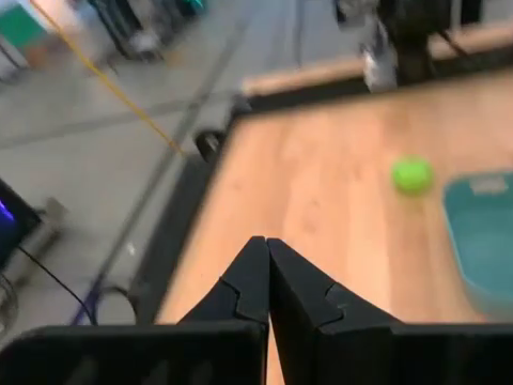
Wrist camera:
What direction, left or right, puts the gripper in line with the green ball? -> Right.
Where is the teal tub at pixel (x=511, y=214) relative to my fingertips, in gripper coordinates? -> Right 30.0 cm, down 9.8 cm and forward 26.3 cm.
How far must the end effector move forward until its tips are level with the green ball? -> 33.9 cm.
